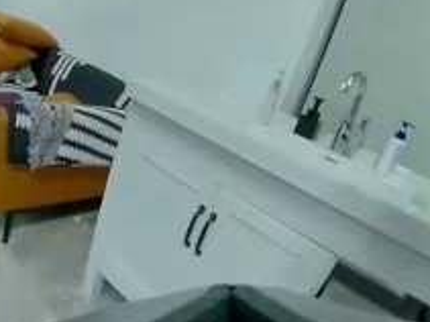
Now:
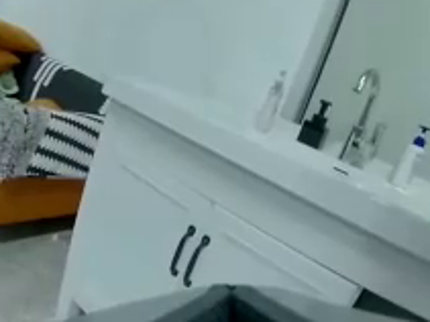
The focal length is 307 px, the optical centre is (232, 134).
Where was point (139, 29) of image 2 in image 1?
[151, 27]
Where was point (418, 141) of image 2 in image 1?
[400, 135]
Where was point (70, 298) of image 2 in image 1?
[96, 271]
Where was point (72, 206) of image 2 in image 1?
[97, 191]
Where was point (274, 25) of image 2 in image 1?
[275, 26]
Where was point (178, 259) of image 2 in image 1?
[190, 233]
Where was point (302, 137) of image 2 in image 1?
[298, 129]
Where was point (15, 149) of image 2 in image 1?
[44, 141]
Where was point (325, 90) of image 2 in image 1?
[319, 86]
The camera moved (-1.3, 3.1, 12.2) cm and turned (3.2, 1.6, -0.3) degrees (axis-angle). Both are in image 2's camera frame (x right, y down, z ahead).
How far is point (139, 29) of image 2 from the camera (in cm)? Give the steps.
Same point in image 1: (151, 27)
Lens distortion: too large to triangulate
Depth by eye ~ 133.1 cm
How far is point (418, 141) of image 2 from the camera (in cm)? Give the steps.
Same point in image 1: (400, 135)
Lens distortion: too large to triangulate
Depth by eye ~ 72.9 cm
